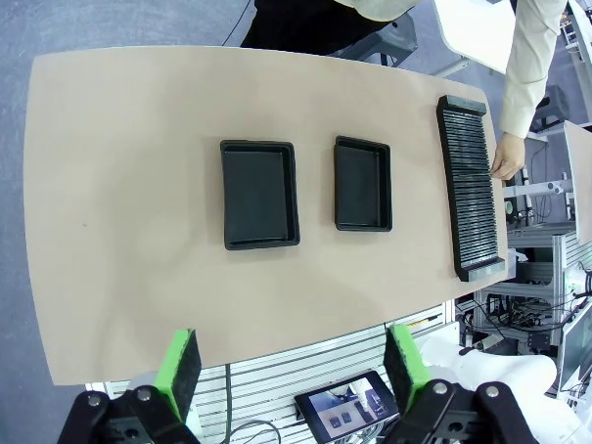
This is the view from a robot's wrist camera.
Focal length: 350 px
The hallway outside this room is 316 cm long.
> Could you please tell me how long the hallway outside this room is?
The hallway outside this room is 316 cm long.
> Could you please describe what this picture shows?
The picture shows a light tan tabletop seen from above with two black trays and a black slotted rack on it, while a person reaches towards the rack and the gripper's fingers appear at the bottom edge.
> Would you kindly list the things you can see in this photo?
In view are two black trays, a long black slotted rack, a light tan table, a tablet-like screen, gripper fingers with green pads, some cables and part of a person.
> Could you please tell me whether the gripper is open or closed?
It is open.
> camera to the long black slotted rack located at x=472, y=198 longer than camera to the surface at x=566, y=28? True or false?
false
